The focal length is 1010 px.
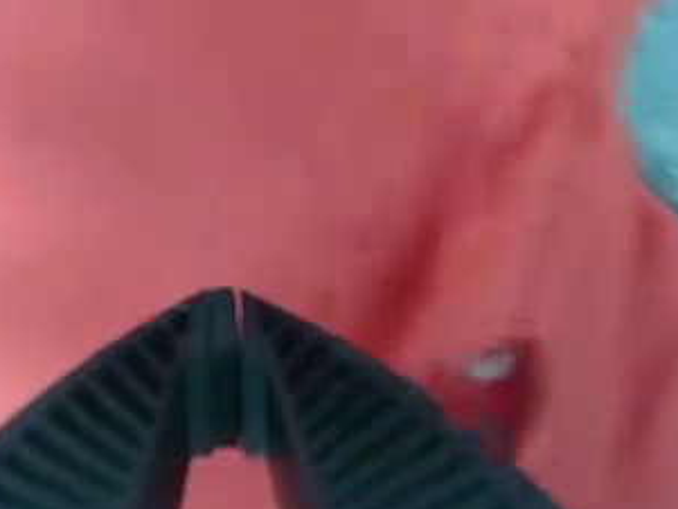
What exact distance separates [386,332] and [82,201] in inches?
2.06

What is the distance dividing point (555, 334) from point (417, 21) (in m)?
0.050

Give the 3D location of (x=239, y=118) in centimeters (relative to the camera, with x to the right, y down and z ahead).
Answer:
(-1.5, -2.1, 15.4)

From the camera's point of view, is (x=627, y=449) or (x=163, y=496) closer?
(x=163, y=496)

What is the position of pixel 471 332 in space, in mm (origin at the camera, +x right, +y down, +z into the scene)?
(19, 11, 150)

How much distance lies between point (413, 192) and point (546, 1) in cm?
3.4

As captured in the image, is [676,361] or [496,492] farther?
[676,361]

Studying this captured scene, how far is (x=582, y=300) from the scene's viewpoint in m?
0.151

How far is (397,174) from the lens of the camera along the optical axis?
0.498ft

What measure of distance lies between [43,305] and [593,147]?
0.089 metres

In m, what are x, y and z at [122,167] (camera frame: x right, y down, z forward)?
(-0.034, -0.014, 0.158)

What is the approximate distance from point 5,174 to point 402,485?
9.3 cm

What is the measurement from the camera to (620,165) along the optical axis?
0.147 meters

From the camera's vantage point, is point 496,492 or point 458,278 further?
point 458,278

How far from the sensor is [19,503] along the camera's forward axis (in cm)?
9.4

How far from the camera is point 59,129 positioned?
159 mm

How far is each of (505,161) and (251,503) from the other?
6.2 cm

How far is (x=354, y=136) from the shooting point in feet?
0.498

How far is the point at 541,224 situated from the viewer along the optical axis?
0.150 meters

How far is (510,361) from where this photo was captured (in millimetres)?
152

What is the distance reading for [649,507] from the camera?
15.4cm
